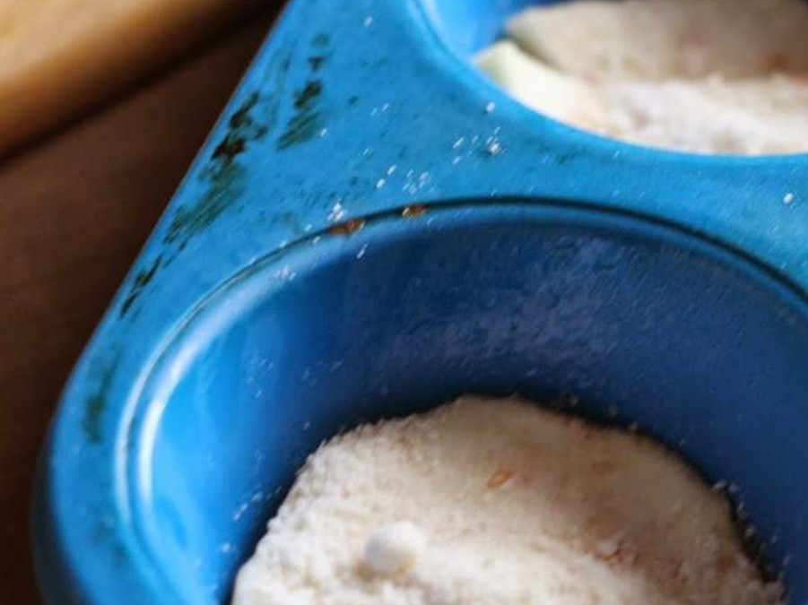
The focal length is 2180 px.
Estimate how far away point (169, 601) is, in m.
0.193
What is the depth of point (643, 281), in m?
0.225
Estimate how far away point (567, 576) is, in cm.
21.6
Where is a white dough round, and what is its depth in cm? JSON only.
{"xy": [503, 567], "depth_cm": 21.5}
